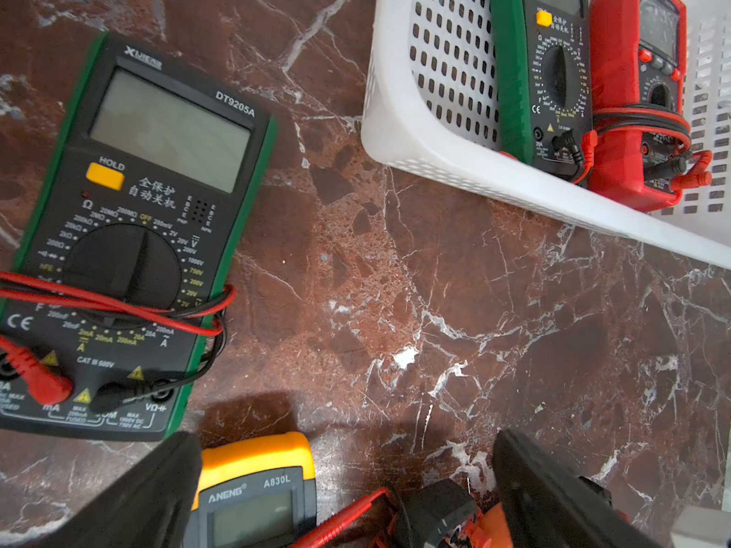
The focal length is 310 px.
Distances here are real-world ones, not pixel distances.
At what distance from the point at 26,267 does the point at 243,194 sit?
0.301 feet

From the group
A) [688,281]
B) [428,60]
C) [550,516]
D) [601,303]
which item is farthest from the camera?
[688,281]

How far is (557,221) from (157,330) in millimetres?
335

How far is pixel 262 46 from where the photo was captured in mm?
185

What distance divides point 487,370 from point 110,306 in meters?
0.266

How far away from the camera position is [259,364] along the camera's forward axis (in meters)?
0.188

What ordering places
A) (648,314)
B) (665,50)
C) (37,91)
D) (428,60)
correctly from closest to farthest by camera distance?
(37,91)
(428,60)
(665,50)
(648,314)

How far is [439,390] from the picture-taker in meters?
0.249

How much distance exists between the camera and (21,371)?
0.353 feet

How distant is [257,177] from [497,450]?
0.155 m

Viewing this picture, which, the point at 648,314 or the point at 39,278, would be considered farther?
the point at 648,314

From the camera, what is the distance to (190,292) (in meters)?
0.142

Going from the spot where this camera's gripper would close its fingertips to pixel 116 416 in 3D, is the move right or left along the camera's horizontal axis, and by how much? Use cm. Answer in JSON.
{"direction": "left", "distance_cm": 10.3}

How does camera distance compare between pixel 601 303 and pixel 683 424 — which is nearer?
pixel 601 303

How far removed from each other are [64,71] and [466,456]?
0.355 meters

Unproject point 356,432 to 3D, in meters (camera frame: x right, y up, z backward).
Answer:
(-0.008, -0.105, -0.218)

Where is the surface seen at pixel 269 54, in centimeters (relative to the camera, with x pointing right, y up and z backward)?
(-6.1, 12.8, -18.7)

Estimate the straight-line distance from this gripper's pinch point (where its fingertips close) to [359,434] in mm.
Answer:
137

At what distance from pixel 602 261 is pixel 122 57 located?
422 millimetres

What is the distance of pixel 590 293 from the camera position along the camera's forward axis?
1.089 ft

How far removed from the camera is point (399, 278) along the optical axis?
0.232 metres

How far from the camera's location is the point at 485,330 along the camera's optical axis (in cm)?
27.0

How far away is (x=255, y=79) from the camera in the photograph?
7.24 inches

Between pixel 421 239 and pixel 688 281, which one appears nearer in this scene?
pixel 421 239

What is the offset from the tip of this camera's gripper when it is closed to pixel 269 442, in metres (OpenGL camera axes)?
(-0.048, -0.040, -0.076)

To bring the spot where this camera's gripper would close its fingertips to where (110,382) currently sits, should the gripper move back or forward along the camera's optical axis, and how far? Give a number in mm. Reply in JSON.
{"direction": "forward", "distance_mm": 32}

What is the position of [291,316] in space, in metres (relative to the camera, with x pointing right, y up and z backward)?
(-0.049, -0.026, -0.197)
